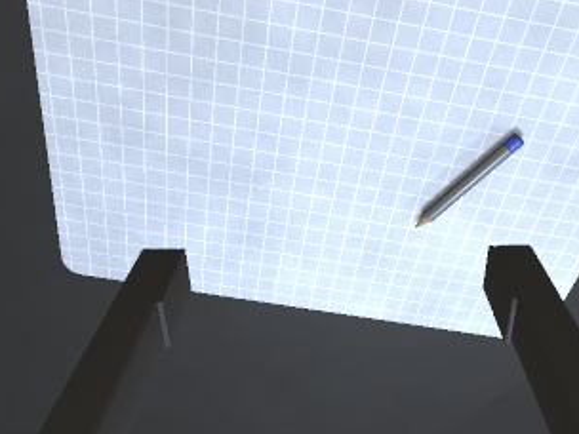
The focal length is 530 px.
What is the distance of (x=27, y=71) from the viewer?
336 mm

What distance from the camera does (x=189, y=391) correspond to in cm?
52.8

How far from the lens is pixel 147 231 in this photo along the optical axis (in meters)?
0.41

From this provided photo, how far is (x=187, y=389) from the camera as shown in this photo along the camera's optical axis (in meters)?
0.53

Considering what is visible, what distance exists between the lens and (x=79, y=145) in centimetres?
36.5

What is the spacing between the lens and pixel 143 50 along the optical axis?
317mm

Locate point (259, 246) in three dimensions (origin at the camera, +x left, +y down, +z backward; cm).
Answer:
(2.0, 2.1, -40.4)

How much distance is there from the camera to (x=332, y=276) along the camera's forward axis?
416 millimetres

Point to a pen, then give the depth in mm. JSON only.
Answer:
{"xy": [471, 179], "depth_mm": 337}

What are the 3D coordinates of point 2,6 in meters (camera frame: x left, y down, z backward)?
(0.164, -0.123, -0.311)

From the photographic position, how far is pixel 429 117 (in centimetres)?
32.1
